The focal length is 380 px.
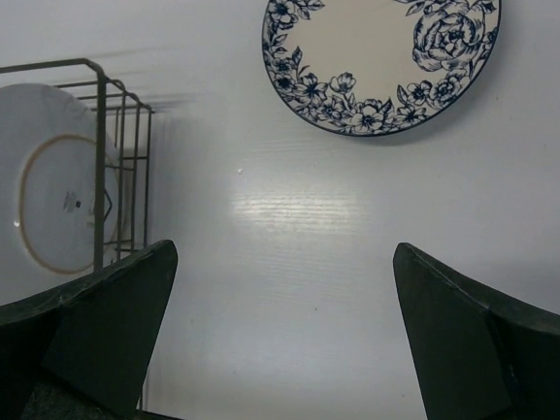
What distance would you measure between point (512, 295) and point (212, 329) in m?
0.299

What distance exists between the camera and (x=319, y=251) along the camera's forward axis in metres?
0.384

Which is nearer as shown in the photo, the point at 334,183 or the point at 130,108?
the point at 334,183

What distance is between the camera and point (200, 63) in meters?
0.447

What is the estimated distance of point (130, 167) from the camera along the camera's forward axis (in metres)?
0.474

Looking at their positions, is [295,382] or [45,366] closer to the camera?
[45,366]

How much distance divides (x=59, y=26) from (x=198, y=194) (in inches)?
13.11

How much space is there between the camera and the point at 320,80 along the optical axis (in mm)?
370

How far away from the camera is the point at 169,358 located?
1.438ft

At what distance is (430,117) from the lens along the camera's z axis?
0.318m

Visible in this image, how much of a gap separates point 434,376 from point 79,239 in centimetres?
34.1

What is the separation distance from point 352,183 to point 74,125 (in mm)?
266

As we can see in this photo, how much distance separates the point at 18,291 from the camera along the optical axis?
310 mm

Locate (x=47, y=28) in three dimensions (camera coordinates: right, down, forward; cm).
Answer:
(-32.8, -25.6, 54.1)

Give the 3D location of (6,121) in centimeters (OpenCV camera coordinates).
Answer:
(-21.0, -6.8, 29.8)

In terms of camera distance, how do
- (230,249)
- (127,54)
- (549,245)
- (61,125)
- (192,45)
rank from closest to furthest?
(549,245), (61,125), (230,249), (192,45), (127,54)

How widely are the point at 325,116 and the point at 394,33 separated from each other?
0.334 ft

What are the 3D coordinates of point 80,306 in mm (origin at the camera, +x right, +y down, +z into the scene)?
(-46, 22, 89)

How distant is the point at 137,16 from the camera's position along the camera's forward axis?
1.593 feet

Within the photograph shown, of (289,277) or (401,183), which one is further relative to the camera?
(289,277)

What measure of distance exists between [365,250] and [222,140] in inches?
7.84

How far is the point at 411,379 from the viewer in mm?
347

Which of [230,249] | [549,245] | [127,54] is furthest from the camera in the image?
[127,54]
